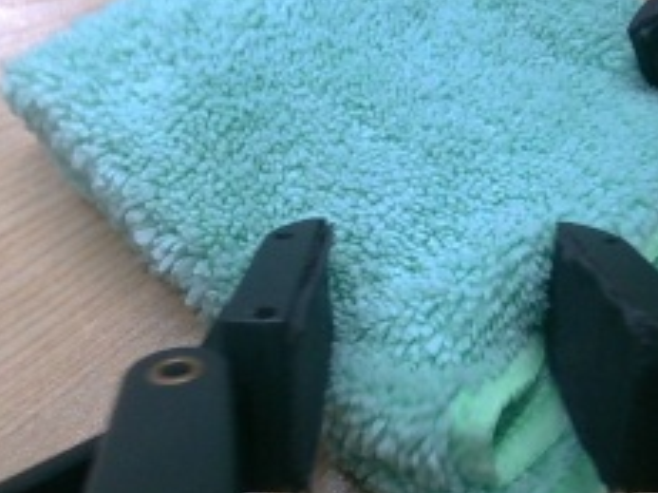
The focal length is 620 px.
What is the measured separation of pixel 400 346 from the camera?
0.088 metres

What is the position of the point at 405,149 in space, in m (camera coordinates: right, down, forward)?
(0.014, -0.017, 0.108)

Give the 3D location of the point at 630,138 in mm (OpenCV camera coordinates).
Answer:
(58, -21, 115)

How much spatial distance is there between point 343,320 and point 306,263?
1.3 centimetres

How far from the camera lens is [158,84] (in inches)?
4.25

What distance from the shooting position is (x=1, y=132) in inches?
5.48

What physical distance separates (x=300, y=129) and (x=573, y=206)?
0.049 metres

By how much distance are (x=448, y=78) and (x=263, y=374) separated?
0.243 feet

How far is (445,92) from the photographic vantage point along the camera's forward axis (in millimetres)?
117

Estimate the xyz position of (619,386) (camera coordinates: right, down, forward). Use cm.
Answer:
(3.5, 1.7, 6.9)

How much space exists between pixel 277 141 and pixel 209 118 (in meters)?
0.012

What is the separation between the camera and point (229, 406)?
0.067 m

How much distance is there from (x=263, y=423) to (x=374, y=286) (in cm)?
3.0

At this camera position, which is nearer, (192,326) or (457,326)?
(457,326)

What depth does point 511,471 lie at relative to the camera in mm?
84

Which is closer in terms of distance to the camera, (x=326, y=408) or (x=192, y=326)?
(x=326, y=408)

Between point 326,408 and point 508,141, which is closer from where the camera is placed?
point 326,408

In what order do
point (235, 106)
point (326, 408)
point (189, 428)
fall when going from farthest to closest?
point (235, 106) > point (326, 408) > point (189, 428)

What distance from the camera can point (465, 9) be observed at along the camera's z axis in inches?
5.14

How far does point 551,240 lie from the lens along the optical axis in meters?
0.098

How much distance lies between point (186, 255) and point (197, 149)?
0.70 inches

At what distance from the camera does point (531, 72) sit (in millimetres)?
124

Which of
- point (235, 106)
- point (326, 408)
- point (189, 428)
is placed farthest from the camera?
point (235, 106)
